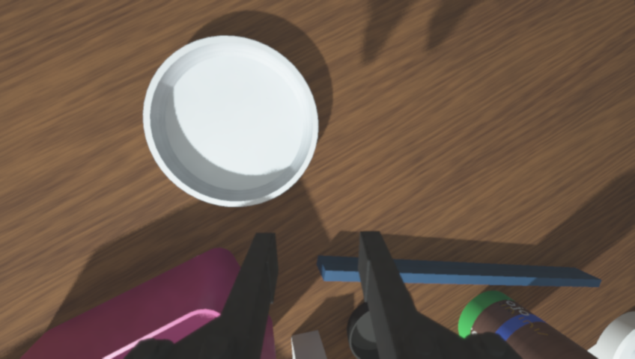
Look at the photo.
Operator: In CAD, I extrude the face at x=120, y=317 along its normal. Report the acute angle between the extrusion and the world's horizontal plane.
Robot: 0 deg
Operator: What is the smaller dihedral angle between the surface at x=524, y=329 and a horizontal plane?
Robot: 90 deg
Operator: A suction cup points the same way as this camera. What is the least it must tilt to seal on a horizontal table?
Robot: 18 deg
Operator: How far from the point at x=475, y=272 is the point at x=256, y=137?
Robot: 21.6 cm
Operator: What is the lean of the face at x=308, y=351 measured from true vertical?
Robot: 0 deg
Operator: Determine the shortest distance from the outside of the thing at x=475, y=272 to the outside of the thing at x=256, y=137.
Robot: 6.6 cm
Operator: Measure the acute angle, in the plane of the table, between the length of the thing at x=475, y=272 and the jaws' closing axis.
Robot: 10 deg
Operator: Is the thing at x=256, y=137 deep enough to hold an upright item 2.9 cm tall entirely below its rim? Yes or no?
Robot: no
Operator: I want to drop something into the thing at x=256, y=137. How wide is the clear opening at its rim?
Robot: 9.5 cm
